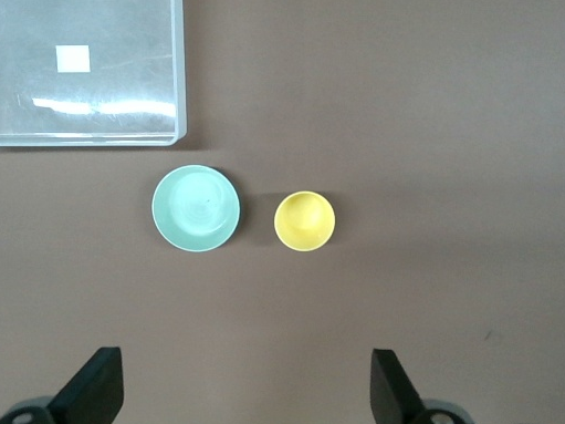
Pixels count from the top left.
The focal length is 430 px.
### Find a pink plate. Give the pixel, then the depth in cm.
I can't answer that: there isn't a pink plate in the photo.

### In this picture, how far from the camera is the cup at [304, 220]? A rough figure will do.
61 cm

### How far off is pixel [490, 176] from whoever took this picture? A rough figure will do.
62 cm

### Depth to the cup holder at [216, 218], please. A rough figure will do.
No cup holder in view, so I can't say.

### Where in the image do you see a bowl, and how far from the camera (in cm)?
[197, 208], 62 cm

